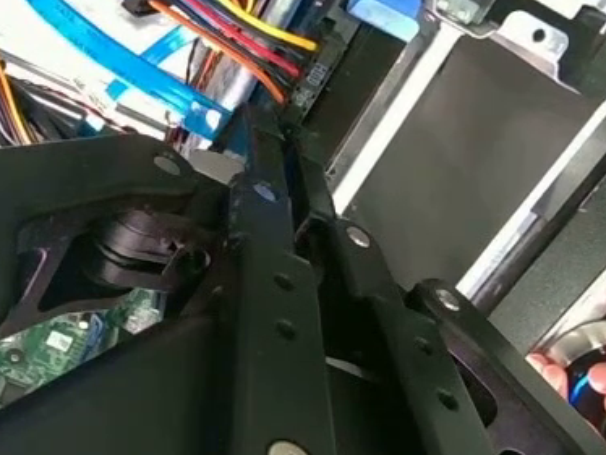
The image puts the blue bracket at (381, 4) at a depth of 15 centimetres.
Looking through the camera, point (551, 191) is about 17 centimetres away.
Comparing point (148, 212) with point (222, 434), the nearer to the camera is point (222, 434).
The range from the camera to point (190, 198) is 11 centimetres.
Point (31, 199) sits 8 centimetres from the camera.
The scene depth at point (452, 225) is 23 centimetres.
